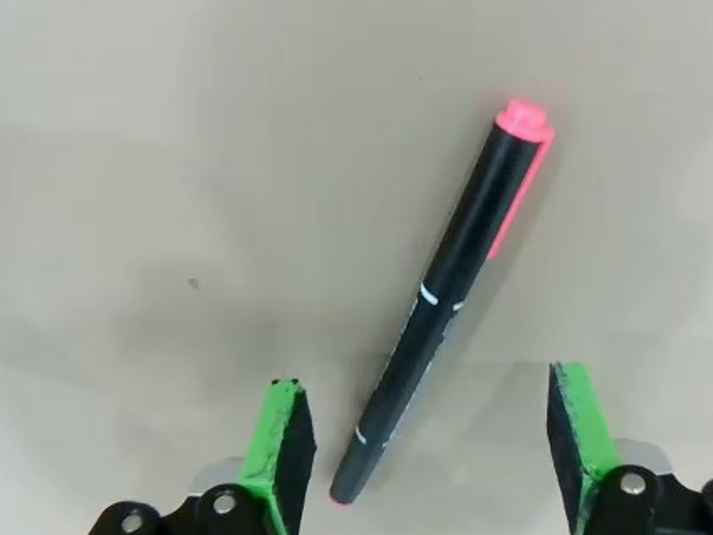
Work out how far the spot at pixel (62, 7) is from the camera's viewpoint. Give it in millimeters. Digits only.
114
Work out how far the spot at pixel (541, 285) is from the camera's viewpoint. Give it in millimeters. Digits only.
145
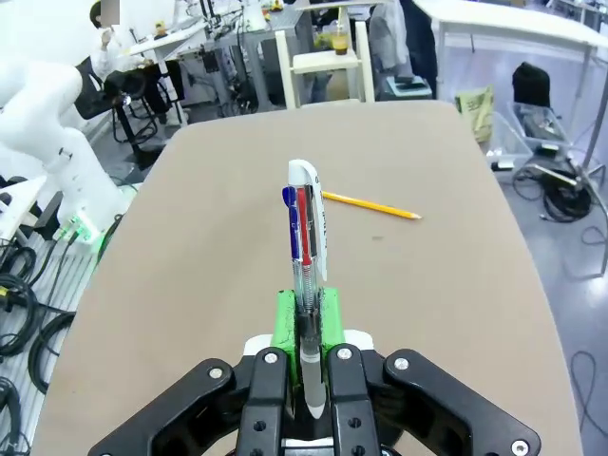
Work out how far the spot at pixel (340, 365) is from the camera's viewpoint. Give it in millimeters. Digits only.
98
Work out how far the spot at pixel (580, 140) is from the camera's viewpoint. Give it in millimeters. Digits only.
1946
